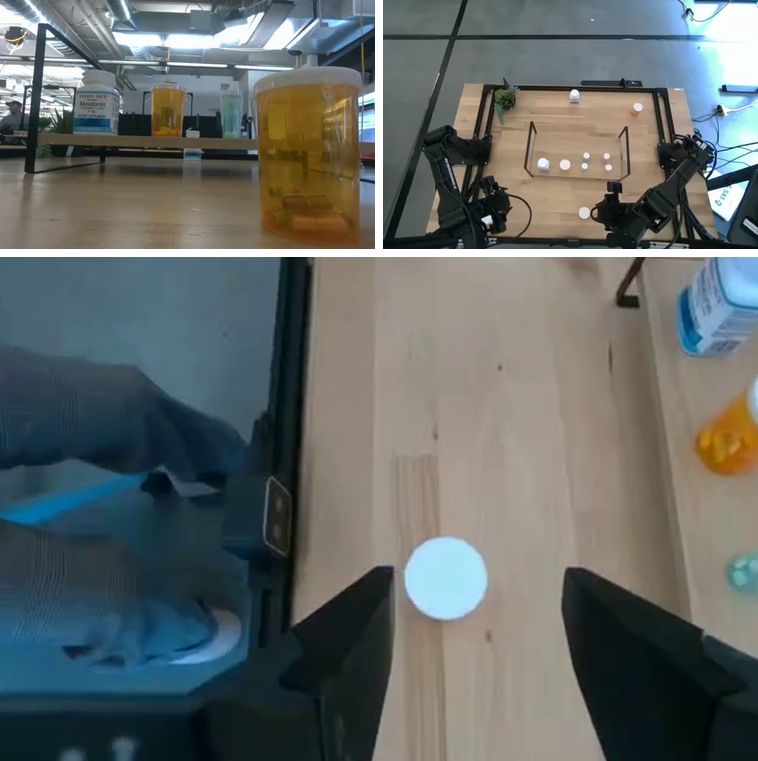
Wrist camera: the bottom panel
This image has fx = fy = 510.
Operator: How far the fingers are from the cap at 445,574, in cm? A rough figure will do. Reply in plain English.
Robot: Something like 17 cm.
